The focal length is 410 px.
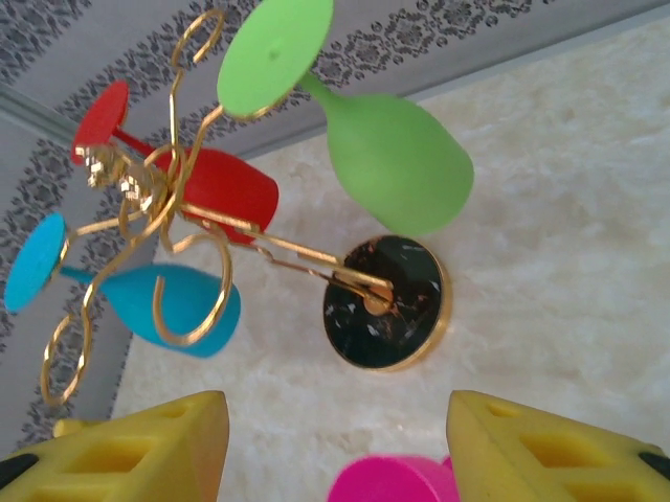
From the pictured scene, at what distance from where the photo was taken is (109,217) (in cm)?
82.6

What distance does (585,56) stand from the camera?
43.1 cm

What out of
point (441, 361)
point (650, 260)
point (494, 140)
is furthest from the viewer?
point (494, 140)

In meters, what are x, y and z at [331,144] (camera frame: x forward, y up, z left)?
(0.257, 0.069, 0.002)

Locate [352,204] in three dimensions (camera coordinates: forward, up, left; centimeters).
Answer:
(55.5, 6.9, -2.3)

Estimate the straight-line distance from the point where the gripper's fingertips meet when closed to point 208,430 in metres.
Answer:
0.029

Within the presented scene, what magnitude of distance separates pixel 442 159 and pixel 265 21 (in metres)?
0.132

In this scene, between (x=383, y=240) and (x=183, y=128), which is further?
(x=183, y=128)

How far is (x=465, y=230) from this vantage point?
1.460 feet

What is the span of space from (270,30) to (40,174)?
730 millimetres

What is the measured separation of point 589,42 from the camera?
1.433 feet

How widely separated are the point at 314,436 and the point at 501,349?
231 mm

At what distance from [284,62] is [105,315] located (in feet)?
2.547

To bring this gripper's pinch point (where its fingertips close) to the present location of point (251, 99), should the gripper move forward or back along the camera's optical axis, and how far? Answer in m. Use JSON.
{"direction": "forward", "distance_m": 0.100}

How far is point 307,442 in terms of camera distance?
1.545 ft

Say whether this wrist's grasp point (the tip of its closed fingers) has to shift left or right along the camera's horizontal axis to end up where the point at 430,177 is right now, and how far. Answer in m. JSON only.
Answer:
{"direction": "right", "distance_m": 0.060}

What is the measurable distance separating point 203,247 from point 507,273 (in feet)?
1.693

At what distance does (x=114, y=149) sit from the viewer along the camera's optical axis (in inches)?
9.19

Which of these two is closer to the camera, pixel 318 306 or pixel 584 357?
pixel 584 357

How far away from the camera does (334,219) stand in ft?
1.849

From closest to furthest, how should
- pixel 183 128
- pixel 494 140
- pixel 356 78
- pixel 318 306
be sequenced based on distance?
pixel 494 140 < pixel 318 306 < pixel 356 78 < pixel 183 128

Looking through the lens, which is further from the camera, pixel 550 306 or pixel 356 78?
pixel 356 78

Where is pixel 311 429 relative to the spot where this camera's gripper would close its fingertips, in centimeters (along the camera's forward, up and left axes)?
(38.0, -16.5, 2.8)

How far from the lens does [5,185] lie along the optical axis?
0.690 metres

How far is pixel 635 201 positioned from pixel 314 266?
36.0cm

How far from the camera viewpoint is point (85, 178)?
79.5 cm

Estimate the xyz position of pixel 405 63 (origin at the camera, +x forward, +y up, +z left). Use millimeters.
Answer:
(540, 254, -93)
